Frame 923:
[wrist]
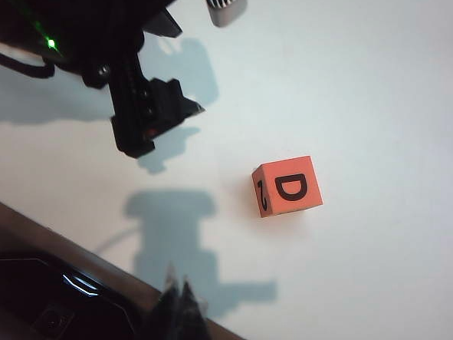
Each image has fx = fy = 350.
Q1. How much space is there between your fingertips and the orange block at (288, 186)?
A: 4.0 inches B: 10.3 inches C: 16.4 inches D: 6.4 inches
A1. B

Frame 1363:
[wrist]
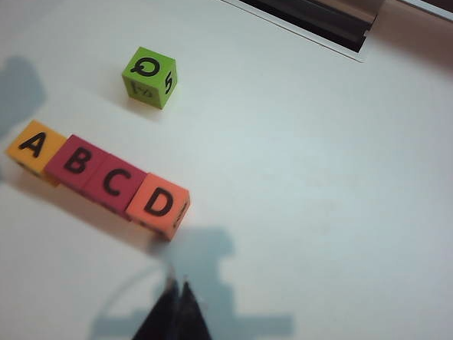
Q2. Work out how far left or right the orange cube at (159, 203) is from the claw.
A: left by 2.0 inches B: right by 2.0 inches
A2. A

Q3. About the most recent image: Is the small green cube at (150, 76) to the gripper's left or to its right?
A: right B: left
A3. B

